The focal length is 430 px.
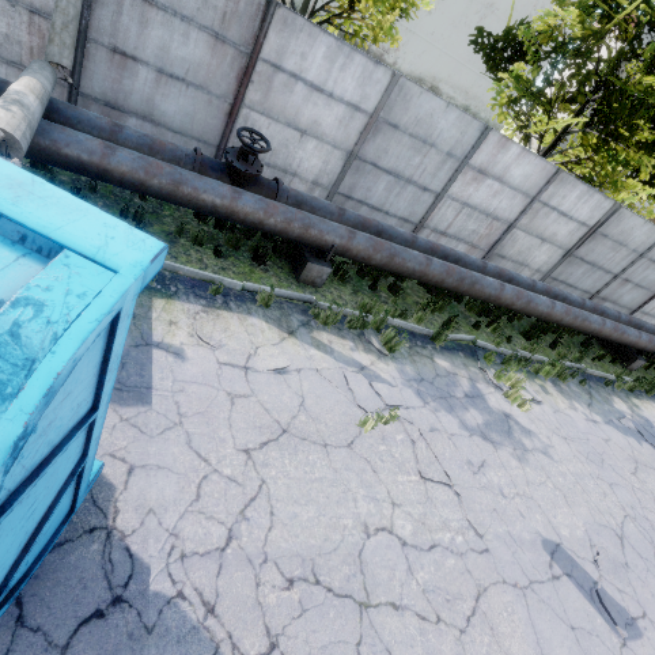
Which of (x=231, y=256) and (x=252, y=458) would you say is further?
(x=231, y=256)

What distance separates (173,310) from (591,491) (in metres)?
8.19

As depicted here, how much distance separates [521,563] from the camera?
609 centimetres

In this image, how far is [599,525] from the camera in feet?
25.3

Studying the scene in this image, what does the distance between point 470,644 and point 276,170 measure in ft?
30.8

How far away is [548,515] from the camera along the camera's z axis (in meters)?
7.19

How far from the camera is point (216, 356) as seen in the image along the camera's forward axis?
6.06 meters

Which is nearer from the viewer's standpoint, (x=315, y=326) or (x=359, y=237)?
(x=315, y=326)

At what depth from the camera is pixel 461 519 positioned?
6123 millimetres

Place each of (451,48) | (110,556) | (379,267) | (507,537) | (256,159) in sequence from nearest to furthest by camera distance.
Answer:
(110,556), (507,537), (256,159), (379,267), (451,48)

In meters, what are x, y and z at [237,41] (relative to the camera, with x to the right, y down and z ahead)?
(-1.73, -5.37, 8.28)

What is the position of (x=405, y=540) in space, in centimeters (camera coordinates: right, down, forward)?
(95, 263, 537)

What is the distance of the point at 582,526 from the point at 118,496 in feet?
23.9

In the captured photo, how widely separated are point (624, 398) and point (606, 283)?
5371mm

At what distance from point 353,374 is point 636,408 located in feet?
33.1

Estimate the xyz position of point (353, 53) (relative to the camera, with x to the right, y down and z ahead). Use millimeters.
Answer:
(490, -5480, 8989)

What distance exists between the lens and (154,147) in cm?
720

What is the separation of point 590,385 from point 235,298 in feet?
34.0

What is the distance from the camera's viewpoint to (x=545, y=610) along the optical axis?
5678 mm

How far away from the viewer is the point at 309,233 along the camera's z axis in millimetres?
8014

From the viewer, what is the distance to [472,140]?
36.6ft

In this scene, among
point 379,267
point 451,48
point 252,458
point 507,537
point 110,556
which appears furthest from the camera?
point 451,48

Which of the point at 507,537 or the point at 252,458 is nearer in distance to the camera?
the point at 252,458
